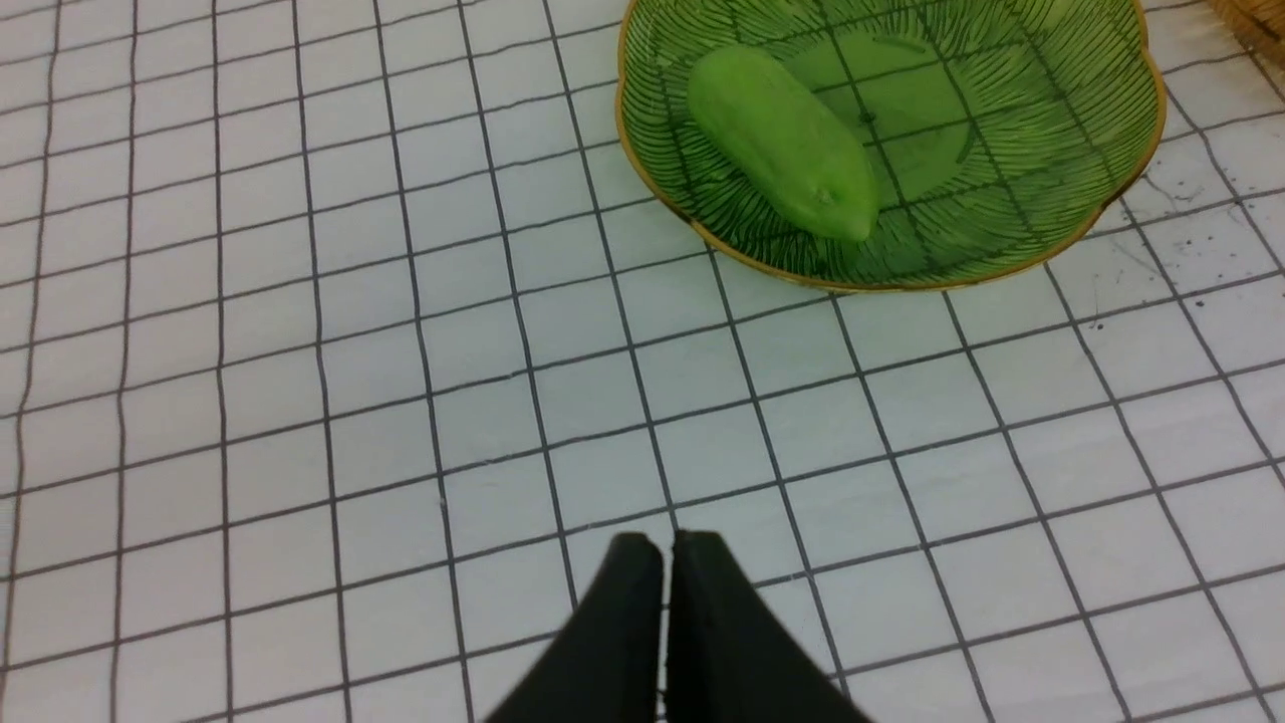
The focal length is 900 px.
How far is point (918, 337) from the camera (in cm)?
40.6
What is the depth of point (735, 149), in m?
0.420
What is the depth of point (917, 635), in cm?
35.4
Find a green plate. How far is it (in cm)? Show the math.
Position in the image: (1005, 251)
Edge pixels: (623, 146), (1157, 146)
Size in the image = 1157 - 623 = 534 px
Real size: about 23.1 cm
Depth = focal length * real size / size in the image = 900 * 23.1 / 534 = 38.9 cm
